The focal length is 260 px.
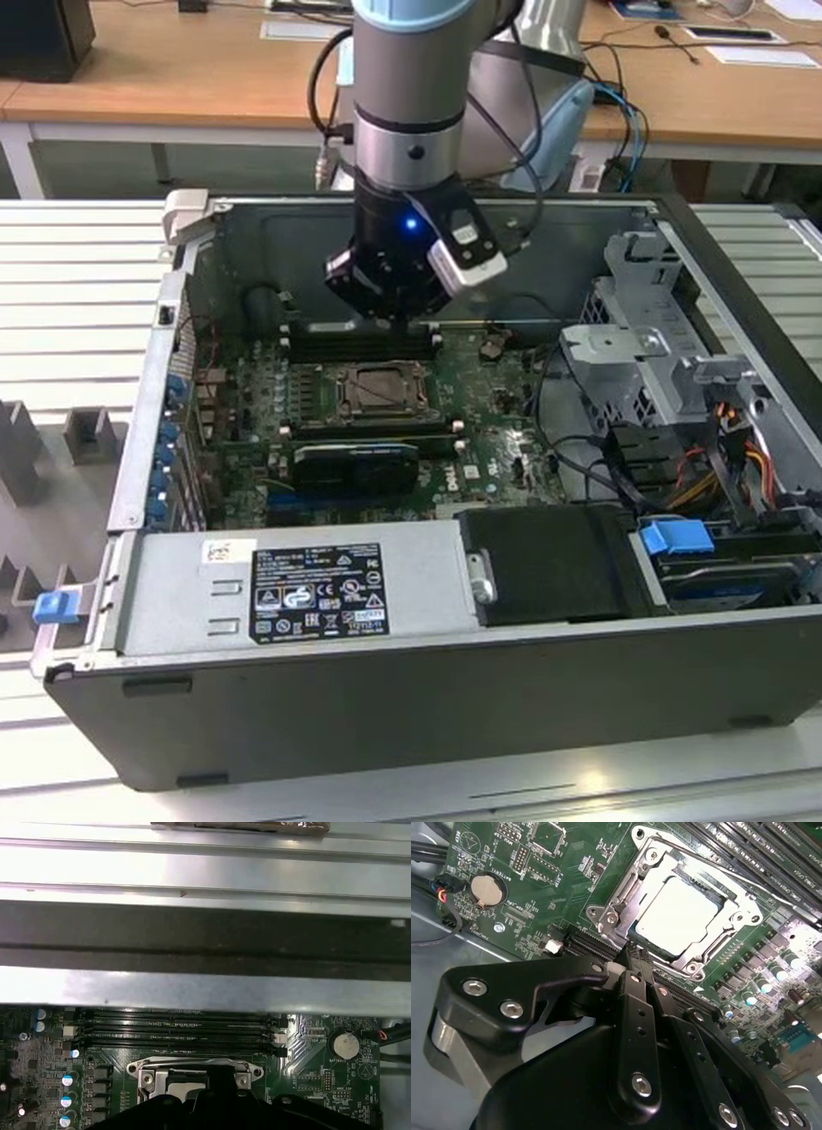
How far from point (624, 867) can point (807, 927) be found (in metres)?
0.129

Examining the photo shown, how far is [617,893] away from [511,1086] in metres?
0.132

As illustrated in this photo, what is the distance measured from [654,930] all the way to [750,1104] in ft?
0.374

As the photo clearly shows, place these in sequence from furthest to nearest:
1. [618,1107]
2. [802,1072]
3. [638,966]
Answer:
[802,1072]
[638,966]
[618,1107]

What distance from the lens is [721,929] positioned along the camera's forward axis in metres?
0.168

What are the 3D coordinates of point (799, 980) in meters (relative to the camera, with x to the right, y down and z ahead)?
(0.142, 0.005, 0.194)

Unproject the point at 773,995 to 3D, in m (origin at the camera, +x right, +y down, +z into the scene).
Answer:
(0.126, 0.017, 0.202)

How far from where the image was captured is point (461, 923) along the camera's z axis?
0.167 metres

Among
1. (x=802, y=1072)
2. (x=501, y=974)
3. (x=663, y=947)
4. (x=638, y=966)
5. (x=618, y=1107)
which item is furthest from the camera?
(x=802, y=1072)

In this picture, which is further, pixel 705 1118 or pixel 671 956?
pixel 671 956

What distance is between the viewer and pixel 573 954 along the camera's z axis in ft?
0.617

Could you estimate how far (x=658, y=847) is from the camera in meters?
0.145

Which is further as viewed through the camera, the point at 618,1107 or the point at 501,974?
the point at 501,974

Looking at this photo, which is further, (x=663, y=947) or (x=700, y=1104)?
(x=663, y=947)

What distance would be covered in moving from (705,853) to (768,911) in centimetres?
5.8

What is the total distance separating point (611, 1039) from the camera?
0.271ft

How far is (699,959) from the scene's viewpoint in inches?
7.26

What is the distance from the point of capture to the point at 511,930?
0.603 feet

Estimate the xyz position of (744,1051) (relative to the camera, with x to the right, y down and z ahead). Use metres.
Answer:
(0.122, 0.073, 0.239)

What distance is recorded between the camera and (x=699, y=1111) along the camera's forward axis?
6.5cm

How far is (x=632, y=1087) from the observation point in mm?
61

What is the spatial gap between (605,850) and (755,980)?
0.477 feet

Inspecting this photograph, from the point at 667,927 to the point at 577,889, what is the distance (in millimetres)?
64
